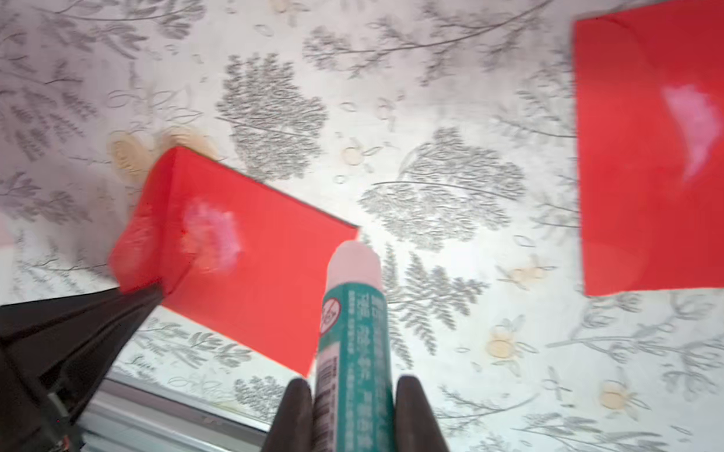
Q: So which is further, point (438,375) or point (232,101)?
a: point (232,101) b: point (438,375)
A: b
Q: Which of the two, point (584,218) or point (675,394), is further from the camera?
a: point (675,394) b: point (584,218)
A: a
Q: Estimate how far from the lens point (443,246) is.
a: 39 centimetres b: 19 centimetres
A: b
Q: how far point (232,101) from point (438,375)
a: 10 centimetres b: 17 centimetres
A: b
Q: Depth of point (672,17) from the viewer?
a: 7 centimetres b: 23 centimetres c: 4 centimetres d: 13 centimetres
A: d
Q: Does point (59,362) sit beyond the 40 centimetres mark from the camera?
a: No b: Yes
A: a
